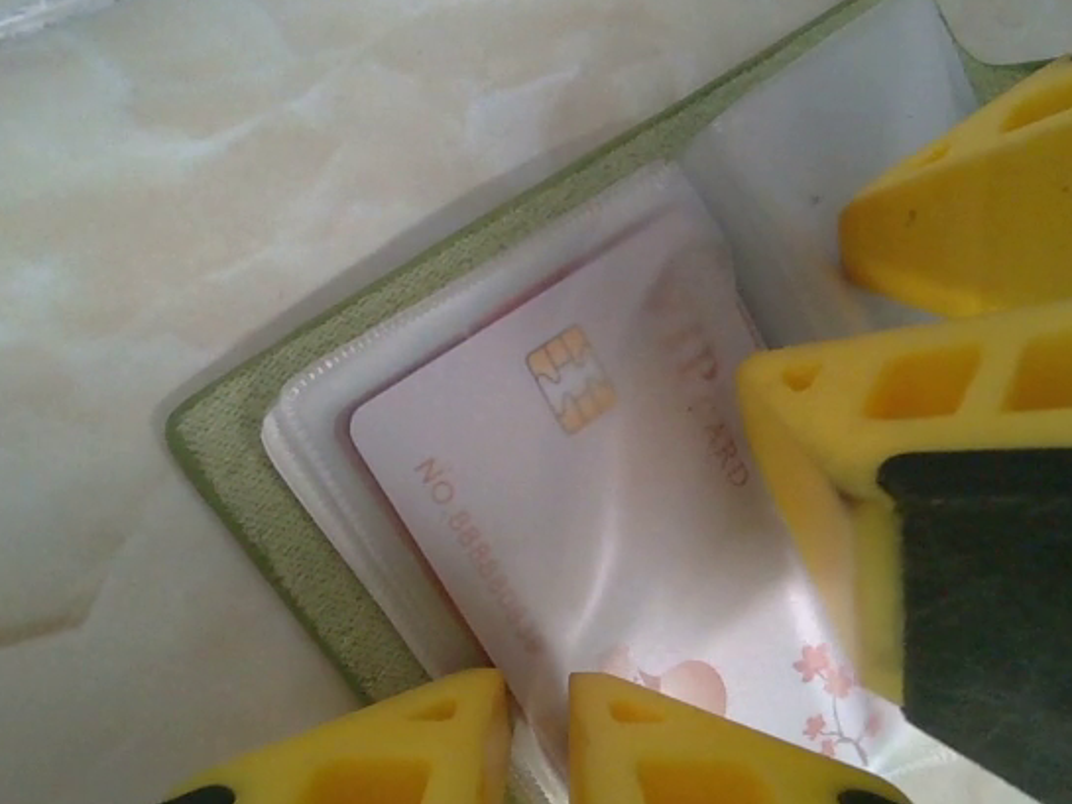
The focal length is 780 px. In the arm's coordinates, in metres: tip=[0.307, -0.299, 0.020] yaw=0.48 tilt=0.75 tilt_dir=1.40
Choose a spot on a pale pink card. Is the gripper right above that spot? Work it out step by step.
Pale pink card: pixel (561, 521)
Spot straight below the gripper: (531, 710)
Error right in the picture ≈ 0.004 m
Error up in the picture ≈ 0.024 m
Picture right, in the arm's axes = (cos(yaw), sin(yaw)) = (cos(0.48), sin(0.48)) = (0.887, 0.462)
Picture up, in the arm's axes = (-sin(yaw), cos(yaw)) = (-0.462, 0.887)
Move = error right × picture right + error up × picture up = 0.004 × (0.887, 0.462) + 0.024 × (-0.462, 0.887) = (-0.008, 0.023) m
Target = tip + move = (0.307, -0.299) + (-0.008, 0.023) = (0.299, -0.276) m
Distance to move = √((-0.008)² + 0.023²) = 0.024 m
Lined up (within 0.02 m)? 0.024 ≥ 0.02, so no
